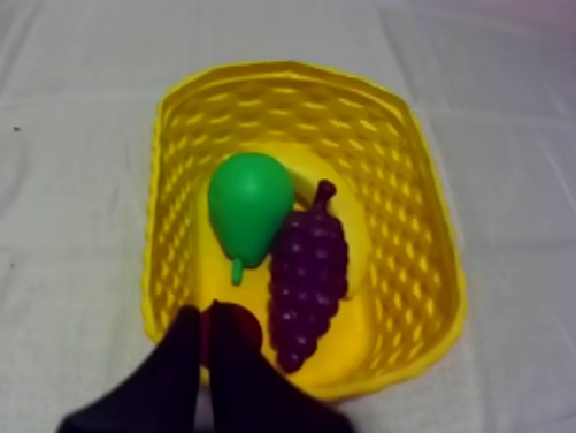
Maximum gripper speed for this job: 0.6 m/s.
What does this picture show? Dark gripper fingers reach into a yellow basket holding toy fruit, including a green pear, a purple bunch of grapes and a dark red round piece, on a pale cloth.
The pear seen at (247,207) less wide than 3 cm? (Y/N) N
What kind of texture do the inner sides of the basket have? A woven-looking lattice pattern
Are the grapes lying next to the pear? Yes, the grapes are right beside the pear.
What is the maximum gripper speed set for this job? The maximum gripper speed is 0.6 m/s.
